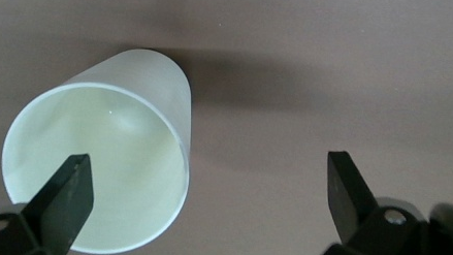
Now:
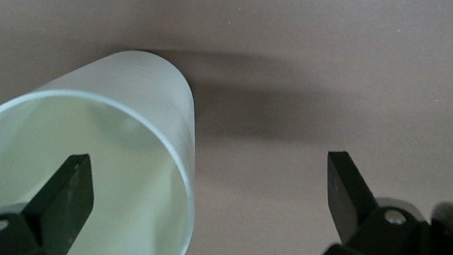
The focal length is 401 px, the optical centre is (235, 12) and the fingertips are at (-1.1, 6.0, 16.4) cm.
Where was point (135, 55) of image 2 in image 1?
[142, 52]
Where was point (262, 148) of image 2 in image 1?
[252, 127]
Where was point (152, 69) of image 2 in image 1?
[157, 64]
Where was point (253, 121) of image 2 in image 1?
[244, 104]
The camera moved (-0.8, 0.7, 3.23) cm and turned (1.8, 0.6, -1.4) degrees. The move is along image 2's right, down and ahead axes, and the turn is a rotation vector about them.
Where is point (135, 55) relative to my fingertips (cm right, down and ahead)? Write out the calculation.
Same point in image 1: (142, 52)
Lens distortion: small
Corrected for the turn = (142, 52) rotated by (-1.8, -0.6, 1.4) degrees = (136, 63)
Disparity in y = 63 - 55 = 8 px, too small to triangulate
Estimated depth ≈ 18.2 cm
Right of the camera = (x - centre x) × depth / focal length = (135 - 235) × 18.2 / 401 = -4.5 cm
Down from the camera = (y - centre y) × depth / focal length = (55 - 12) × 18.2 / 401 = 2.0 cm
From the fingertips = (right, down, depth) - fingertips = (-4.5, 2.0, 18.2) - (-1.1, 6.0, 16.4) = (-3.4, -4.0, 1.8) cm
Is that point where the fingertips would close? no
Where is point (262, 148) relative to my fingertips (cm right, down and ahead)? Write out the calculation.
Same point in image 1: (252, 127)
Lens distortion: small
Corrected for the turn = (252, 127) rotated by (-1.8, -0.6, 1.4) degrees = (245, 141)
Disparity in x = 245 - 262 = -17 px
Pixels from centre = 245 - 235 = 10 px
Depth = (focal length × move right - pixels from centre × move ahead) / disparity = (401 × (-0.8) - 10 × 3.23) / (-17) = (-320.8 - 32.3) / (-17) = -353.1 / (-17) = 20.8 cm
Right of the camera = (x - centre x) × depth / focal length = (262 - 235) × 20.8 / 401 = 1.4 cm
Down from the camera = (y - centre y) × depth / focal length = (148 - 12) × 20.8 / 401 = 7.1 cm
From the fingertips = (right, down, depth) - fingertips = (1.4, 7.1, 20.8) - (-1.1, 6.0, 16.4) = (2.5, 1.1, 4.4) cm
Is that point where the fingertips would close? no
